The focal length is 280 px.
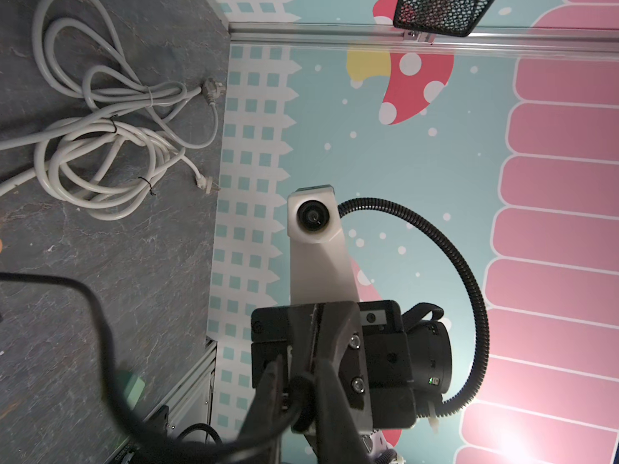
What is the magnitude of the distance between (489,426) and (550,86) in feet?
2.316

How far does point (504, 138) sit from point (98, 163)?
73.9 cm

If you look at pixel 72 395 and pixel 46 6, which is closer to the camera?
pixel 46 6

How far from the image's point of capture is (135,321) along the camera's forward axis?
1.372ft

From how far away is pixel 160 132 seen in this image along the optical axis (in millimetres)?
388

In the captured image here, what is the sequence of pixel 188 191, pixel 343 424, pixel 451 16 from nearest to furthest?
pixel 343 424
pixel 451 16
pixel 188 191

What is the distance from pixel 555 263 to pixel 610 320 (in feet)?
0.494

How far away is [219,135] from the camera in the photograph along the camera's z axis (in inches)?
24.32

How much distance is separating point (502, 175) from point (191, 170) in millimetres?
647

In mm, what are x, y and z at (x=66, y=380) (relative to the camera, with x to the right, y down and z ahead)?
(-282, 160, 314)

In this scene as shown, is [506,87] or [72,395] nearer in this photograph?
[72,395]

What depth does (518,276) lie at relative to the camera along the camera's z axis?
0.629m

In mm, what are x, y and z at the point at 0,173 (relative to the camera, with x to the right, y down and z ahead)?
(-266, -47, 226)

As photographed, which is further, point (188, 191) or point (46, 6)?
point (188, 191)

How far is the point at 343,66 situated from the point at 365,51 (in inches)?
2.20

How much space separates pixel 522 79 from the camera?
60.4cm

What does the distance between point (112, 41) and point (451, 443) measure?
3.108 feet

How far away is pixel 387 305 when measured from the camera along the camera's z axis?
20.4 centimetres

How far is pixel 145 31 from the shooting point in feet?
1.196

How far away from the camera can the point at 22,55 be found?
0.230 m

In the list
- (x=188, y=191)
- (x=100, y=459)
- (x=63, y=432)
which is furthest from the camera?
(x=188, y=191)

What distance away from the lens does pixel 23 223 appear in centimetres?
24.8

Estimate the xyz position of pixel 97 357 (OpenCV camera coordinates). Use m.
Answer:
(-0.275, 0.152, 0.353)
